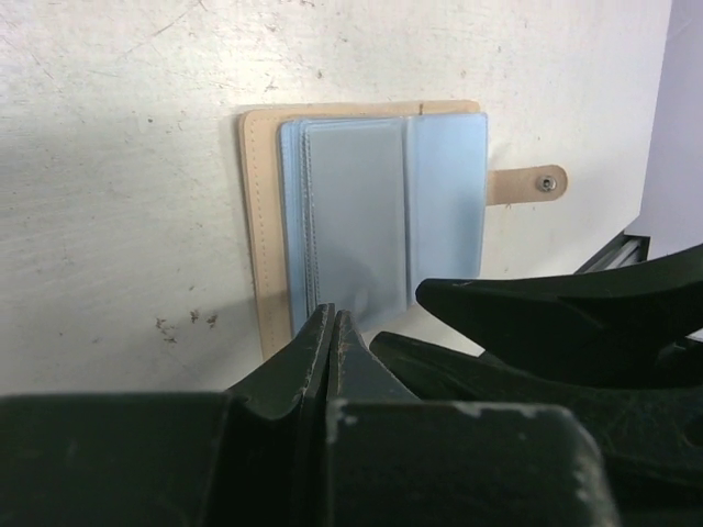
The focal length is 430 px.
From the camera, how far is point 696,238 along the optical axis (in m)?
0.60

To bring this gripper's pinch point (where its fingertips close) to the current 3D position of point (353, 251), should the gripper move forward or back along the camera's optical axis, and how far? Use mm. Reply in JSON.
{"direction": "forward", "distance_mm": 44}

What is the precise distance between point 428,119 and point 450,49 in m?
0.05

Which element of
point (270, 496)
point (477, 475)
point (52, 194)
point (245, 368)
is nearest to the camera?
point (477, 475)

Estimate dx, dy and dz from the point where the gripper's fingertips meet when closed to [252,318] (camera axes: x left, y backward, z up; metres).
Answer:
(0.032, -0.018, -0.002)

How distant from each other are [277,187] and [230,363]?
0.226ft

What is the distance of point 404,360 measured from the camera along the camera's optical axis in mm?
157

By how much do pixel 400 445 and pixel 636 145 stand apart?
62.6cm

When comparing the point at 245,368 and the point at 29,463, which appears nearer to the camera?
the point at 29,463

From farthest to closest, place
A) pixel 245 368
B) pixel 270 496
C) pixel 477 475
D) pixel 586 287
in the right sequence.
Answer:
1. pixel 245 368
2. pixel 586 287
3. pixel 270 496
4. pixel 477 475

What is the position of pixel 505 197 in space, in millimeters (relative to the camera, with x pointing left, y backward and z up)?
(-98, -269, 45)

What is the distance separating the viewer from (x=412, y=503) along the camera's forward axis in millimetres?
30

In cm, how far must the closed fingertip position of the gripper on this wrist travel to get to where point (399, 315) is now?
9.1

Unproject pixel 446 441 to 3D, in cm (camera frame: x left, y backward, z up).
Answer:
(-0.7, -3.2, -1.3)

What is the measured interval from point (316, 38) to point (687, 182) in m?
0.64

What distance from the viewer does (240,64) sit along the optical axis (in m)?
0.14

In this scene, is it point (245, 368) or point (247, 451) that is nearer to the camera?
point (247, 451)

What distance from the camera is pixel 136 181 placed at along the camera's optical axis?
12.7 cm

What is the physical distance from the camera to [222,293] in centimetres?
15.5

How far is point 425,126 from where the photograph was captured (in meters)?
0.21

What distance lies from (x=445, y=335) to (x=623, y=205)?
401 mm

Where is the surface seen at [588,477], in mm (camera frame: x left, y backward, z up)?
(-17, -31, -15)

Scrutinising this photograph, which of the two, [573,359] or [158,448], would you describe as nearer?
[158,448]

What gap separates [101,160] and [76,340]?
52 mm

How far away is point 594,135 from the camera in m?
0.41

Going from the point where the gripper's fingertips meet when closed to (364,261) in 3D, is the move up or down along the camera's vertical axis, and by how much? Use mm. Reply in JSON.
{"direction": "up", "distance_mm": 20}

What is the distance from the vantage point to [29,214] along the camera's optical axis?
11.0cm
